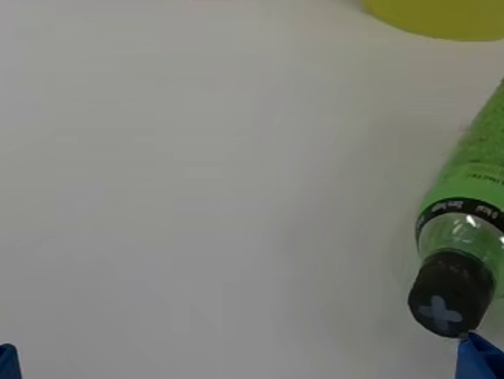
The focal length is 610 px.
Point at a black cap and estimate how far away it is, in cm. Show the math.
Position in the image: (447, 293)
Edge pixels: (433, 329), (470, 255)
Apparent span = √((470 - 433)² + (329 - 255)²) = 83 px
Physical span ≈ 3.5 cm
Distance = focal length · physical span / apparent span = 610 · 3.5 / 83 = 25.7 cm
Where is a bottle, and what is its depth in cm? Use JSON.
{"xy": [501, 203], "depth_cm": 26.1}
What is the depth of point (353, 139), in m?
0.40
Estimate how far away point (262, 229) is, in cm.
33.2
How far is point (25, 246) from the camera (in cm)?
32.1
